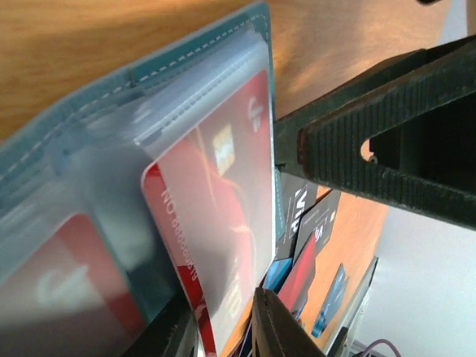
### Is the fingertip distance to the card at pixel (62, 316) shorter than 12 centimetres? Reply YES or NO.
YES

